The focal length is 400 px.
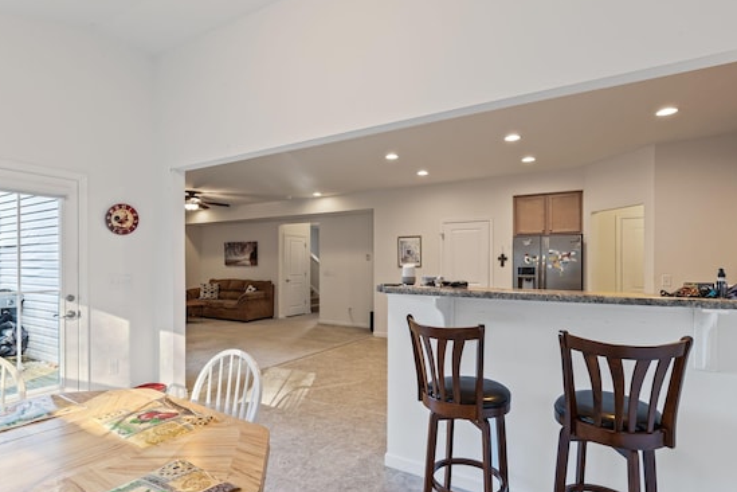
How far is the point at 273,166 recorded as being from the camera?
17.1 feet

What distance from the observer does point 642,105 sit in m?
3.26

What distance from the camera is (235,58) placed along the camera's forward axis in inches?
124

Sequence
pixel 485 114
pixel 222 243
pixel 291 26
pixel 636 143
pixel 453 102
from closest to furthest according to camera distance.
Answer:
pixel 453 102, pixel 291 26, pixel 485 114, pixel 636 143, pixel 222 243

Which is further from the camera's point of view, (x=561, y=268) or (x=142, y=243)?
(x=561, y=268)

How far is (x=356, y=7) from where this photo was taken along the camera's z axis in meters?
2.52

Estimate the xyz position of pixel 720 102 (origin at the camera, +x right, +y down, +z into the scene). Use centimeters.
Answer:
(277, -112, 321)

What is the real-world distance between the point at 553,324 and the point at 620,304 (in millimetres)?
354

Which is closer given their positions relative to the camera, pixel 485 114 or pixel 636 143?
pixel 485 114

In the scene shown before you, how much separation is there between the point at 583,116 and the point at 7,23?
176 inches

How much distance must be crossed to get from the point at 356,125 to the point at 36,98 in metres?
2.46

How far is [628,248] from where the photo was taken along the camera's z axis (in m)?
5.85

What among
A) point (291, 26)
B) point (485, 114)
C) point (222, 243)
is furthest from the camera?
point (222, 243)

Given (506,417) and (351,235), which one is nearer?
(506,417)

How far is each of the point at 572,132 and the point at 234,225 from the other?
7903 millimetres

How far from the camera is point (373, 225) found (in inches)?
293

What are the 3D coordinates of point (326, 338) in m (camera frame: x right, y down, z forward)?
(-0.72, 1.60, 6.91)

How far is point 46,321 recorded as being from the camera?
303cm

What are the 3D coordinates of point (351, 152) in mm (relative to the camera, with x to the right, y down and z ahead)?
(-200, -1066, 4650)

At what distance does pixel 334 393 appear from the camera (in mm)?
4014

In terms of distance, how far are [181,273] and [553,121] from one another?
3643 millimetres

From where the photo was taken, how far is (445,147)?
14.7 feet

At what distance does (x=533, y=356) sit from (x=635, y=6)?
1695 mm
